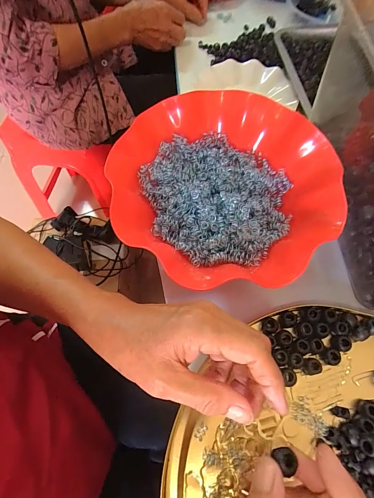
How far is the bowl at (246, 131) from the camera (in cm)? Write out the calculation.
Endpoints: (104, 174), (342, 174)
Physical span ≈ 25.2 cm
Span in pixels = 342 - 104 = 238 px
Focal length ≈ 270 px
Distance = focal length × physical span / span in pixels = 270 × 25.2 / 238 = 28.6 cm
